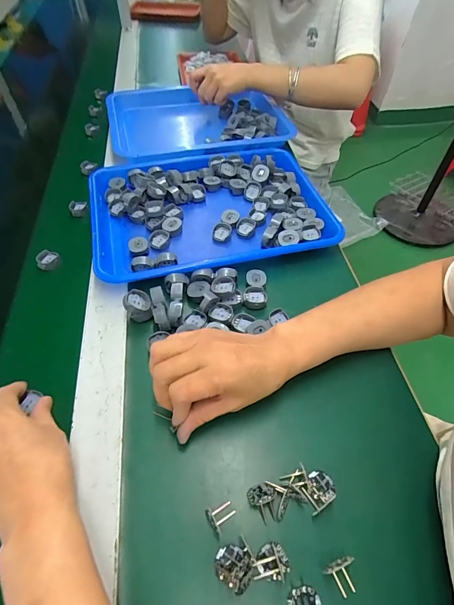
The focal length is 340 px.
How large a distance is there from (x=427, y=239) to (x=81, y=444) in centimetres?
165.5

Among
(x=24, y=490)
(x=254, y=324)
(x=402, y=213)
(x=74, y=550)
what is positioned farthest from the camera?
(x=402, y=213)

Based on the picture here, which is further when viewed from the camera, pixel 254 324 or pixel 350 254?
pixel 350 254

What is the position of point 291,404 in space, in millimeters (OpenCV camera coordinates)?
(63, 100, 339)

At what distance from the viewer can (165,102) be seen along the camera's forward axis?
28.14 inches

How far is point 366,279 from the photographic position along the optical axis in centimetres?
143.2

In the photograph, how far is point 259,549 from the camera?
275 mm

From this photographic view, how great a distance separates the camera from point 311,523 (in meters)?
0.285

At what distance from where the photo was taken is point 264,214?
19.86 inches

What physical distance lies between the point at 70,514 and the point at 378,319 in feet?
1.018

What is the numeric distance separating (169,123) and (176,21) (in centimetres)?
65.2

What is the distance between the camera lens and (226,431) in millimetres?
328

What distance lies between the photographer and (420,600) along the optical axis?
252 millimetres

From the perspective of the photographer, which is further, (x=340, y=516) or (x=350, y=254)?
(x=350, y=254)

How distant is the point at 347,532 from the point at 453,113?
271.1 cm

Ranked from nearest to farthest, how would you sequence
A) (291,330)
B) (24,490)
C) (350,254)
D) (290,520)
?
(24,490), (290,520), (291,330), (350,254)

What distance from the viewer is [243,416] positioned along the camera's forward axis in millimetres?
332

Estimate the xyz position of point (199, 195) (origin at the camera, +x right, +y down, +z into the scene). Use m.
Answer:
(-0.043, -0.165, 0.531)

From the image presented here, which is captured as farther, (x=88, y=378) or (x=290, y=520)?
(x=88, y=378)

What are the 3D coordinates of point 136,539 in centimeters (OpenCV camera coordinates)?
(-7.2, 19.0, 27.5)

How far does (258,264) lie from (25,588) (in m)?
0.375

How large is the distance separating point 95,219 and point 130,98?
37.7 cm

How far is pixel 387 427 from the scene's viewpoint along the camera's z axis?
328mm
